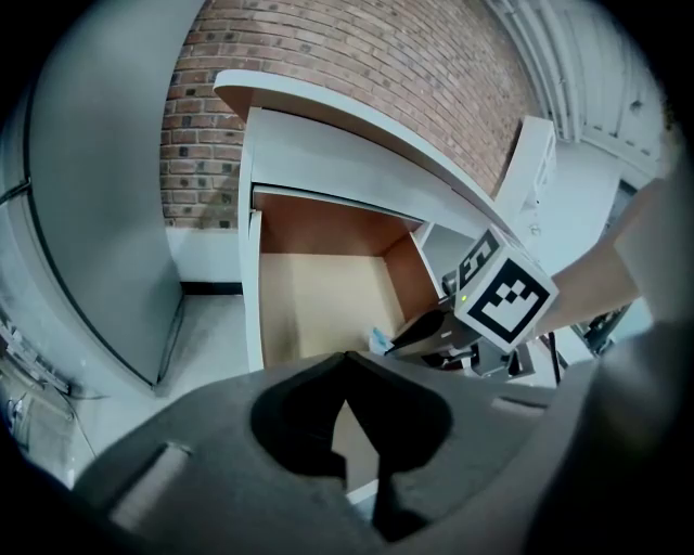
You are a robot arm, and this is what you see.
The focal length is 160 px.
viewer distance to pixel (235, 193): 55.8 cm
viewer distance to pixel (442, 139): 70.0 cm
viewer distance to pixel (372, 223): 28.1 cm
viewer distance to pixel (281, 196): 18.6 cm
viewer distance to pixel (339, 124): 13.3 cm
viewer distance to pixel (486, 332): 10.5 cm
